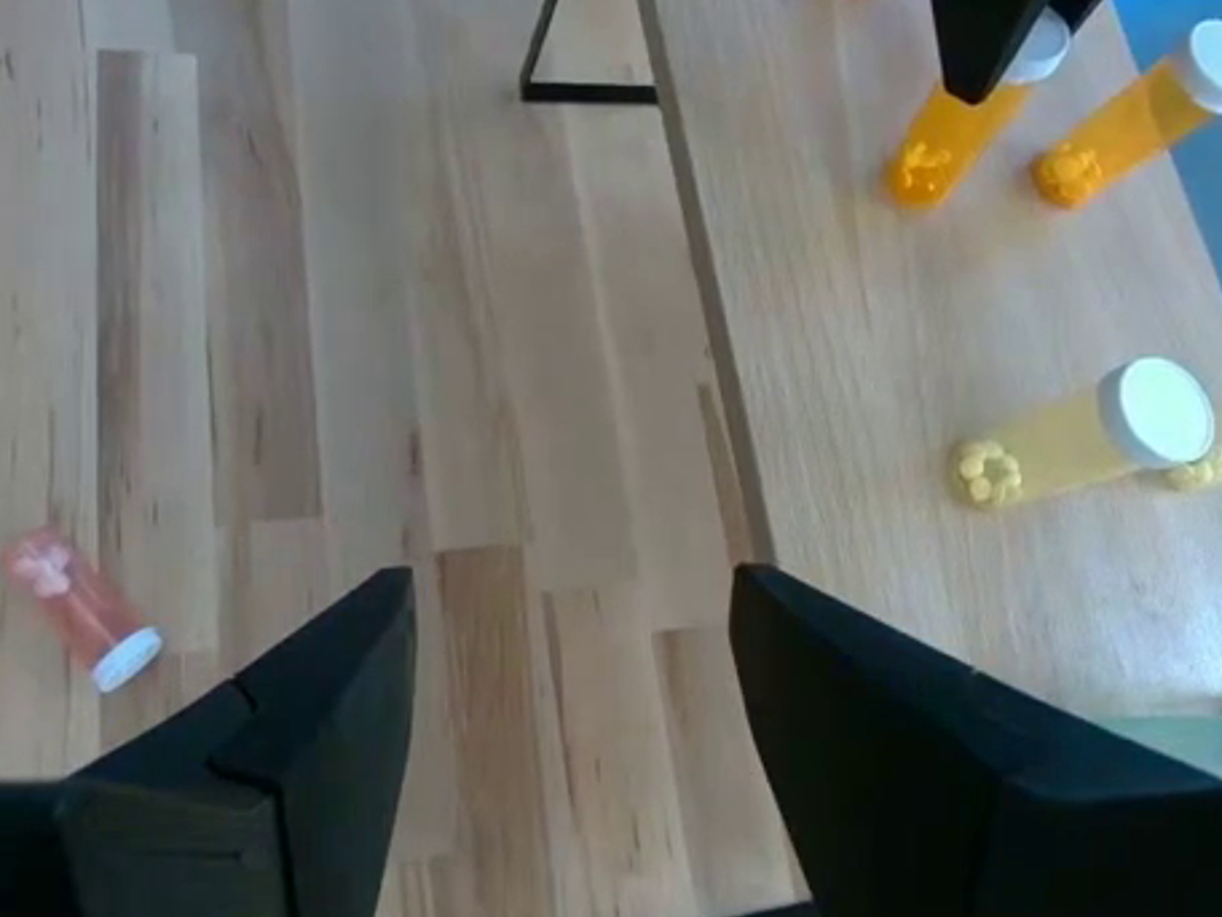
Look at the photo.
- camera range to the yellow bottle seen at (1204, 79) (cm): 24.7
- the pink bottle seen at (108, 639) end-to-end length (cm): 6.9
